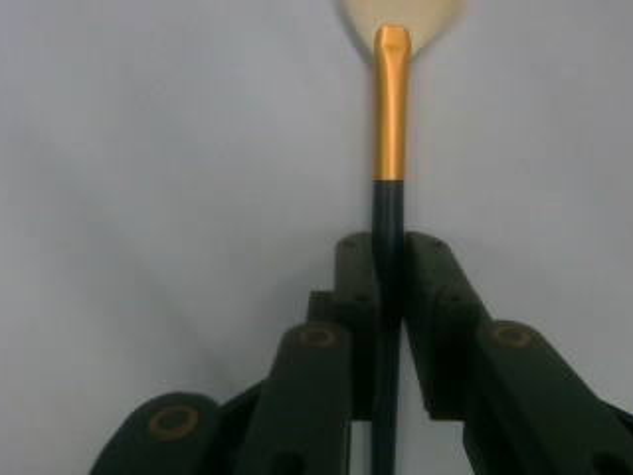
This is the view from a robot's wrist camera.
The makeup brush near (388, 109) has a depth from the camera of 4 in.
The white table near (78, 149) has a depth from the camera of 4 in.
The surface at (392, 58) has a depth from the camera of 3 in.
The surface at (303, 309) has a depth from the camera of 4 in.
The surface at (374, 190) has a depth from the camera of 4 in.
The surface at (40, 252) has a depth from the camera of 5 in.
